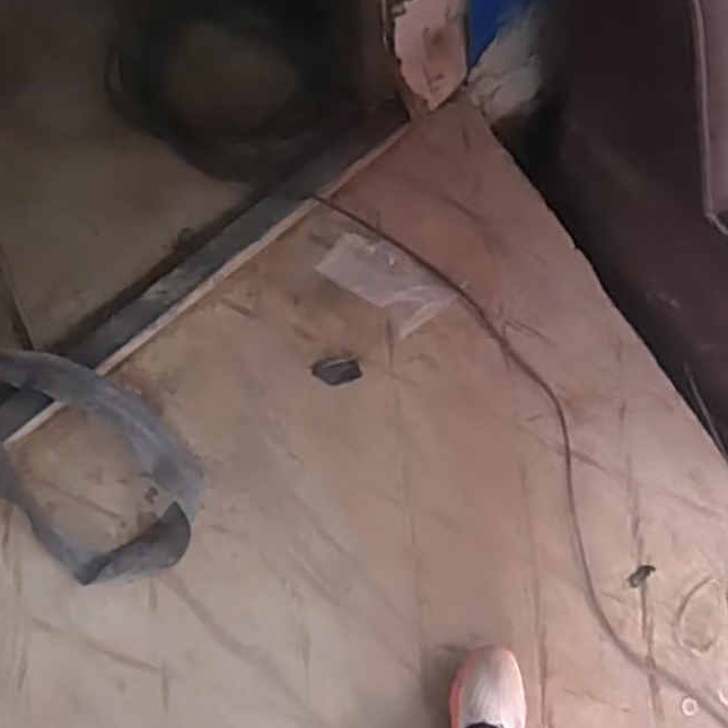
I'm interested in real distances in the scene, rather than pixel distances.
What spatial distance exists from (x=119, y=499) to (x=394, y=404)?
414mm

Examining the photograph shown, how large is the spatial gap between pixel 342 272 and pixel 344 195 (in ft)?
0.472

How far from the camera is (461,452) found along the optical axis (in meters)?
1.265

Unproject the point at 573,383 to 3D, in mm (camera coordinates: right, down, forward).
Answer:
(325, 32, 1288)

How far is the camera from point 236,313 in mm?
1223

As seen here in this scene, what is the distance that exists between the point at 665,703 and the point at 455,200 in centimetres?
84.8

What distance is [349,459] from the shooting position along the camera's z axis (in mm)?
1230

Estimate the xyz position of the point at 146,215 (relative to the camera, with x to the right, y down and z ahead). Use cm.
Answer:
(-32.5, -22.1, 127.1)

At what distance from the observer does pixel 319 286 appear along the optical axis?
4.146ft

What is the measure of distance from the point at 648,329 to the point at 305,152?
63.7 cm

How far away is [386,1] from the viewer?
110.9 centimetres

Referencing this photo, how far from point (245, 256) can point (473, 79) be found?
45.8 cm

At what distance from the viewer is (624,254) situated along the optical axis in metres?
1.354

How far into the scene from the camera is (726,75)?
1051 mm

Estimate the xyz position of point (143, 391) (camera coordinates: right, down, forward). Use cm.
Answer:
(-31.2, 4.1, 120.0)

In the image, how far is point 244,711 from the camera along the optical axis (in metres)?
1.166

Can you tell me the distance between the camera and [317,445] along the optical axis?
1.223m

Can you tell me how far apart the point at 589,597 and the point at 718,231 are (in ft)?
1.873
